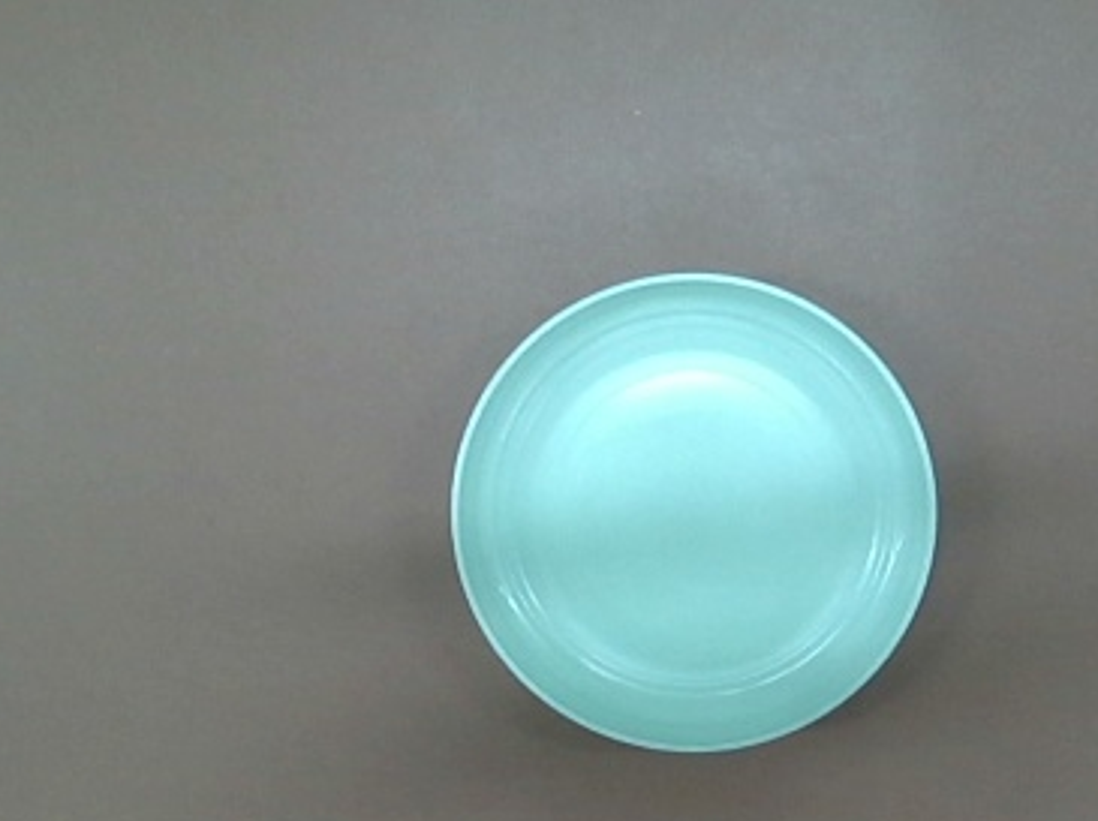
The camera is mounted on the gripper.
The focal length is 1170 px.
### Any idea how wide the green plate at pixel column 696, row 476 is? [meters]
0.197m

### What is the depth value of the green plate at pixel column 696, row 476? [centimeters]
49.1cm

